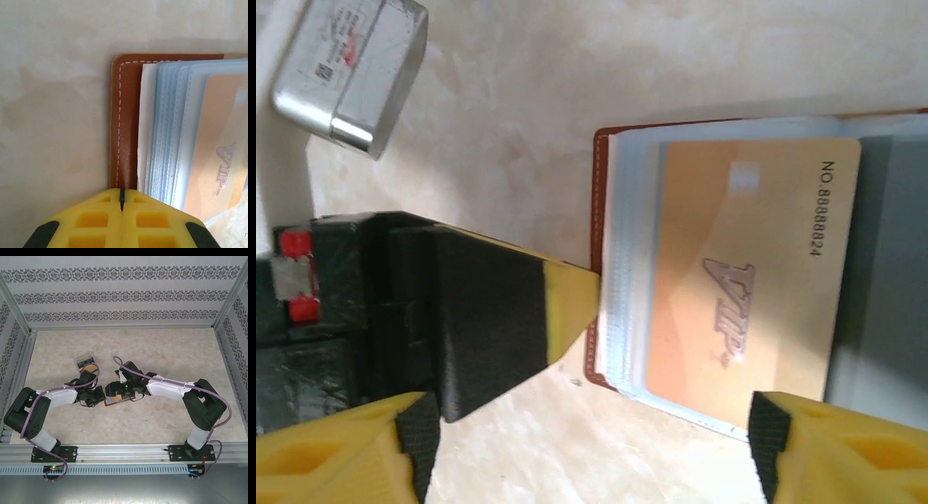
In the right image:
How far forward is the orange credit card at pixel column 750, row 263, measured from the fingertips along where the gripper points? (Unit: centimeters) 3.5 centimeters
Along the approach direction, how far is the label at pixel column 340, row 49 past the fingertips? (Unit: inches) 1.9 inches
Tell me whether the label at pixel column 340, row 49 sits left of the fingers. Yes
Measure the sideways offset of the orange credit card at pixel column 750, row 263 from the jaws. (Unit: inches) 1.7 inches right
